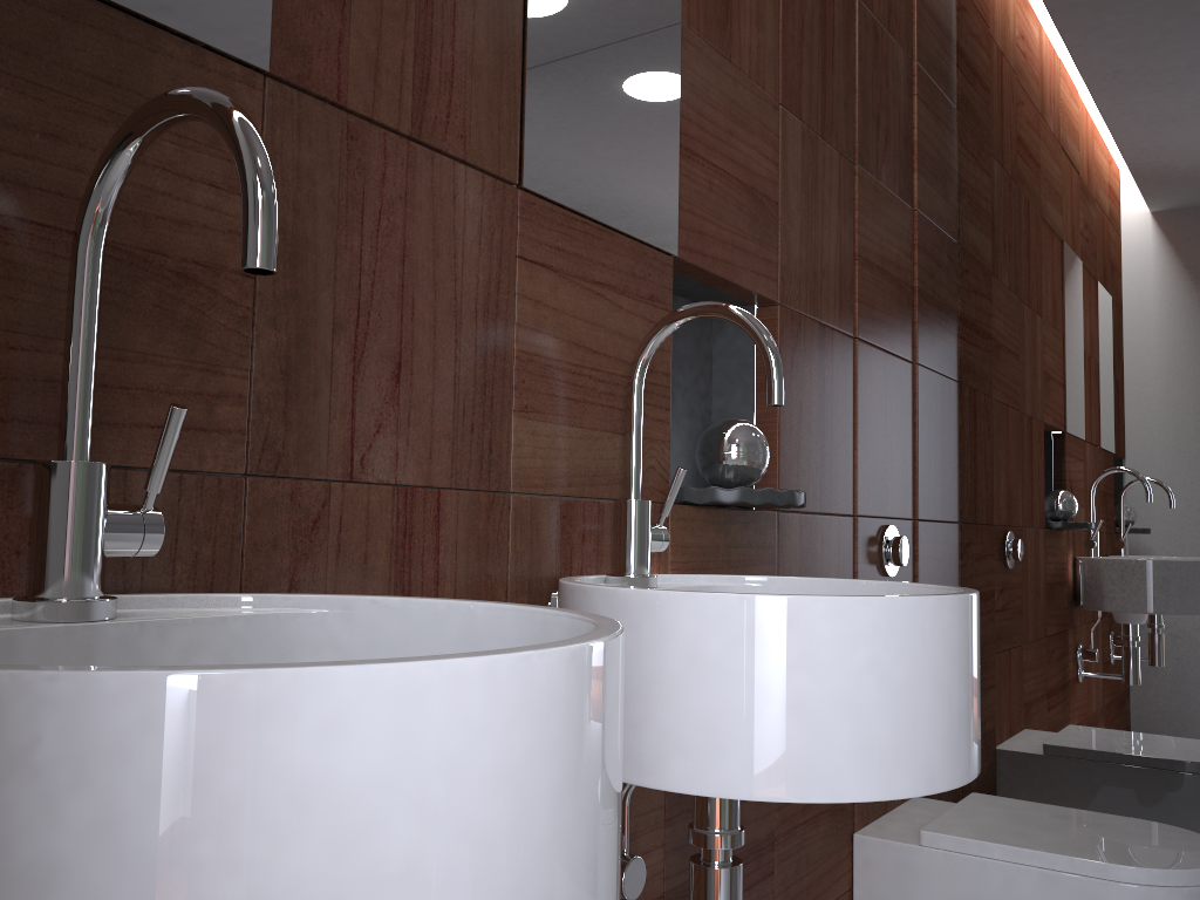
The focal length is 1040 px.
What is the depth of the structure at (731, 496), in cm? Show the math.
Opposite edges: (678, 494), (805, 500)
True span ≈ 17.6 cm
Span in the image = √((805 - 678)² + (500 - 494)²) = 127 px
Distance = focal length × true span / span in the image = 1040 × 17.6 / 127 = 144.1 cm
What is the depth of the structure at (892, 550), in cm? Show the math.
Opposite edges: (892, 524), (892, 577)
True span ≈ 10.0 cm
Span in the image = 577 - 524 = 53 px
Distance = focal length × true span / span in the image = 1040 × 10.0 / 53 = 196.2 cm
